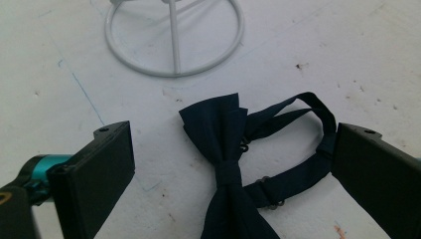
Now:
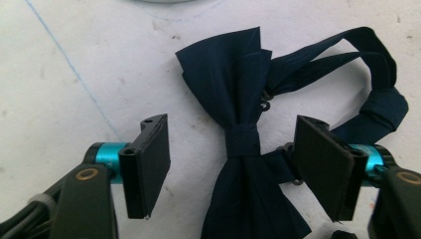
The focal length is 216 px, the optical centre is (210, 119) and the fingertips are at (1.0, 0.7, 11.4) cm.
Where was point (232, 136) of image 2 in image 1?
[220, 170]
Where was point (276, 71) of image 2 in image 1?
[251, 122]
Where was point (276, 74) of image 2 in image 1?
[251, 124]
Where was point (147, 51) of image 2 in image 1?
[158, 110]
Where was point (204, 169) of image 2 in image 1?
[199, 199]
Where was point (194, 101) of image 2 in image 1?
[192, 145]
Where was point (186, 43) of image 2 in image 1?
[186, 104]
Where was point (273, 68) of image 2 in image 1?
[249, 120]
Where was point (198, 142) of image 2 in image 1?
[194, 177]
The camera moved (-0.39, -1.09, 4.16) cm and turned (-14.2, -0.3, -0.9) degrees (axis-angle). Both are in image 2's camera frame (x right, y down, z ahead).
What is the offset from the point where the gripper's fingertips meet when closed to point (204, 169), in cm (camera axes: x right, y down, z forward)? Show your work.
In image 1: (199, 199)
Lens distortion: small
Without the rotation = (199, 199) rotated by (14.2, 0.3, 0.9) degrees = (200, 142)
Shift in y = 142 − 169 = -27 px
Pixels from centre = 142 − 119 = 23 px
Depth = (focal length × move down − pixels from centre × move ahead) / shift = (216 × (-1.09) − 23 × 4.16) / (-27) = (-235.44 − 95.68) / (-27) = -331.12 / (-27) = 12.3 cm
Right of the camera = (x − centre x) × depth / focal length = (204 − 210) × 12.3 / 216 = -0.3 cm
Down from the camera = (y − centre y) × depth / focal length = (169 − 119) × 12.3 / 216 = 2.8 cm
Offset = (right, down, depth) − fingertips = (-0.3, 2.8, 12.3) − (1.0, 0.7, 11.4) = (-1.3, 2.1, 0.9) cm
If I closed now, would that point be between the fingertips? no
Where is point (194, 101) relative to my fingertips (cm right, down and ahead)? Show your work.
In image 1: (192, 145)
Lens distortion: small
Without the rotation = (192, 145) rotated by (14.2, 0.3, 0.9) degrees = (193, 91)
Shift in y = 91 − 101 = -10 px
Pixels from centre = 91 − 119 = -28 px
Depth = (focal length × move down − pixels from centre × move ahead) / shift = (216 × (-1.09) − (-28) × 4.16) / (-10) = (-235.44 − (-116.48)) / (-10) = -118.96 / (-10) = 11.9 cm
Right of the camera = (x − centre x) × depth / focal length = (194 − 210) × 11.9 / 216 = -0.9 cm
Down from the camera = (y − centre y) × depth / focal length = (101 − 119) × 11.9 / 216 = -1.0 cm
Offset = (right, down, depth) − fingertips = (-0.9, -1.0, 11.9) − (1.0, 0.7, 11.4) = (-1.9, -1.7, 0.5) cm
If I closed now, would that point be between the fingertips? maybe
